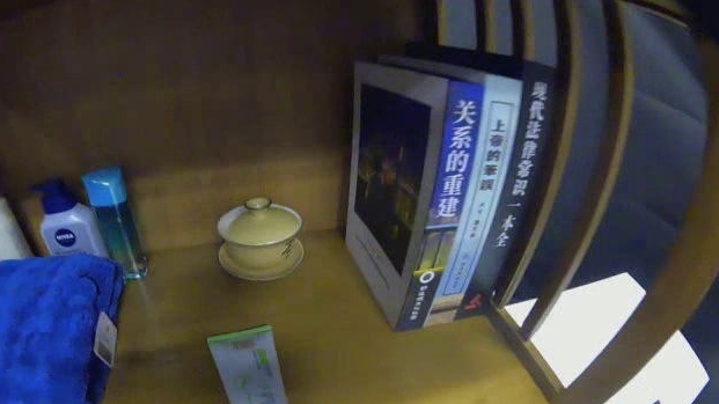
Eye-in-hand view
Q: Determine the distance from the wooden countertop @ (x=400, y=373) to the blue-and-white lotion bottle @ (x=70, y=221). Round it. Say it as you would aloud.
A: thirty-five centimetres
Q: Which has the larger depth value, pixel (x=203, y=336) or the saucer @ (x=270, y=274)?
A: the saucer @ (x=270, y=274)
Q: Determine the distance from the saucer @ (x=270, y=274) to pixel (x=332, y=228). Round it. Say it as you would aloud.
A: twelve centimetres
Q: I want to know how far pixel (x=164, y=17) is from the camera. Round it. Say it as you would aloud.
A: twenty-eight centimetres
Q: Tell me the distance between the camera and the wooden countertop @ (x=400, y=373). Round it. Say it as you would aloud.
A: twenty-eight centimetres
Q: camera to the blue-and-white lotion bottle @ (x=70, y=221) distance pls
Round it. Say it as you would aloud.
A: twenty-nine centimetres
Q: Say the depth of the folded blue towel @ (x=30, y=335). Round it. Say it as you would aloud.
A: nineteen centimetres
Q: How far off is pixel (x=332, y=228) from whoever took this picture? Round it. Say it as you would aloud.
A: forty-eight centimetres
